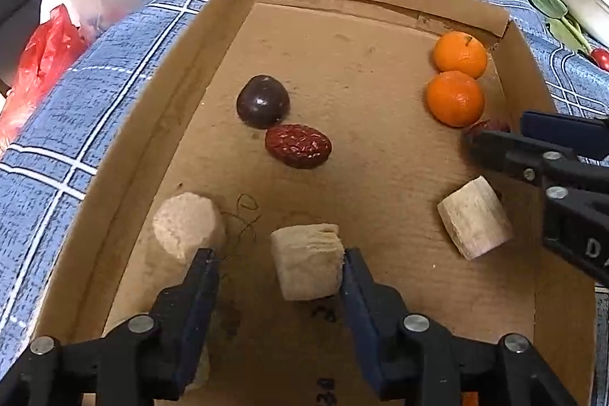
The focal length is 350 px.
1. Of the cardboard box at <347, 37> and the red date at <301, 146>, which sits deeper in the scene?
cardboard box
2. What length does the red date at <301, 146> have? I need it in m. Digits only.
0.030
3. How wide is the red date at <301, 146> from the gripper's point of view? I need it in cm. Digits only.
2.0
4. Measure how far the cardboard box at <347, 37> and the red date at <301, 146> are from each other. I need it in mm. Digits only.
112
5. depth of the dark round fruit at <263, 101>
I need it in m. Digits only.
0.164
